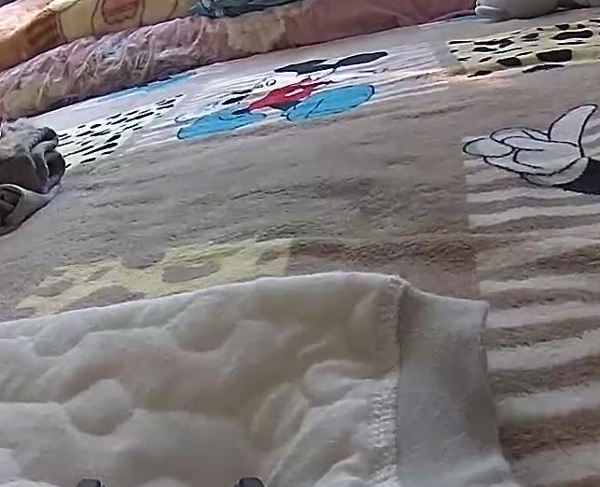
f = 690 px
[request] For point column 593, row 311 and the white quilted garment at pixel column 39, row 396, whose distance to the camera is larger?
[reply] point column 593, row 311
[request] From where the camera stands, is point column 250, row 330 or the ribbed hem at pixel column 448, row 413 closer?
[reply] ribbed hem at pixel column 448, row 413
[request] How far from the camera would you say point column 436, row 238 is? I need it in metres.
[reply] 0.278
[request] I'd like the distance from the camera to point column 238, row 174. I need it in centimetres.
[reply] 42.6
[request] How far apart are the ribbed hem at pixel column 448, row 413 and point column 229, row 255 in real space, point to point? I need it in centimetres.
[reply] 19.6
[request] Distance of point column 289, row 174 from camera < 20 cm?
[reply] No
